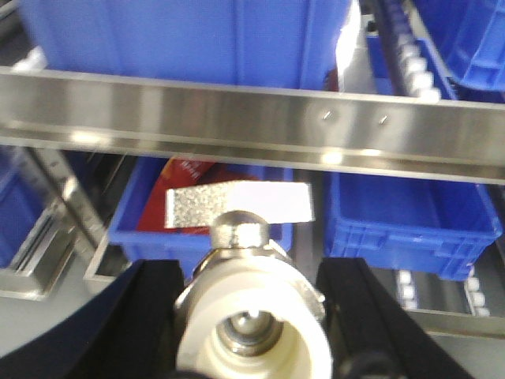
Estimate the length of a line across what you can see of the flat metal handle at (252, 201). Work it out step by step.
Physical size ≈ 5.3 cm
Edge pixels: (165, 206), (311, 199)
Size in the image = √((311 − 165)² + (206 − 199)²) = 146 px
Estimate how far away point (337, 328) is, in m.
0.09
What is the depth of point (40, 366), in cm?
6.5
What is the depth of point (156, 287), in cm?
9.8
